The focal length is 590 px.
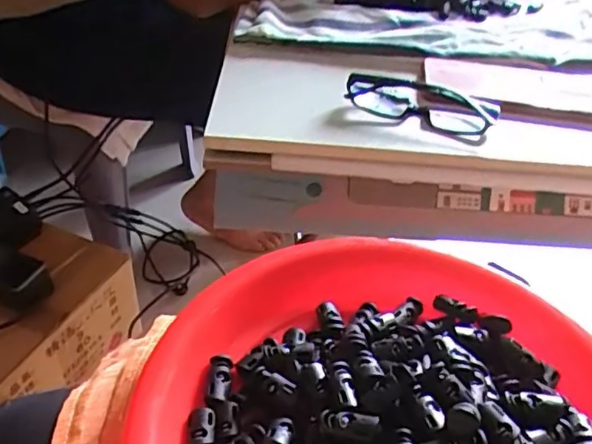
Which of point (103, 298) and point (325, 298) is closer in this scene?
point (325, 298)

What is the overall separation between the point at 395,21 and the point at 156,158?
2.850 ft

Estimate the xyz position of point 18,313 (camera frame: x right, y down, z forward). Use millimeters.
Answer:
(-338, 112, 716)

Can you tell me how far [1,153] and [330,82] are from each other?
32.52 inches

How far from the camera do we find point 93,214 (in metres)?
0.966

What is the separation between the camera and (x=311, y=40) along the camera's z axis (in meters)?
0.635

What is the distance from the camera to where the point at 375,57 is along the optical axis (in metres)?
0.618

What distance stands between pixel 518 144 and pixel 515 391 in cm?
29.3

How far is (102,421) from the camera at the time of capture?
29.3cm

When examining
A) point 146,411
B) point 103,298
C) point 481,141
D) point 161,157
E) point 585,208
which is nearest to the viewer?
point 146,411

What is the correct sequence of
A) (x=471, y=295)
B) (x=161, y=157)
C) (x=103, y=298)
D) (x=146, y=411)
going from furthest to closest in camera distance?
1. (x=161, y=157)
2. (x=103, y=298)
3. (x=471, y=295)
4. (x=146, y=411)

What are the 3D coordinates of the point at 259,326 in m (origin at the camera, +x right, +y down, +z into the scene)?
(-0.022, 0.062, 0.349)

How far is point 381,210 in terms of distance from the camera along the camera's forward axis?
2.043 ft

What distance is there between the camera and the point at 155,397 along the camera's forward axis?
28.6 centimetres

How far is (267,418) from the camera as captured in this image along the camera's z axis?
0.290m

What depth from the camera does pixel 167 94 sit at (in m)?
0.921

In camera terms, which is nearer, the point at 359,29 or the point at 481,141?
the point at 481,141

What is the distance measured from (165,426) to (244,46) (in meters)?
0.459

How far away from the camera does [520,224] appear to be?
62.9 cm

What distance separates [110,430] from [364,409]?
0.126m

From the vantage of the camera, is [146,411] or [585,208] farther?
[585,208]

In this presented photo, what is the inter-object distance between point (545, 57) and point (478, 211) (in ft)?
0.596

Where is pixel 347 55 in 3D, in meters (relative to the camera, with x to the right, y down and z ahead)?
(0.054, -0.175, 0.619)
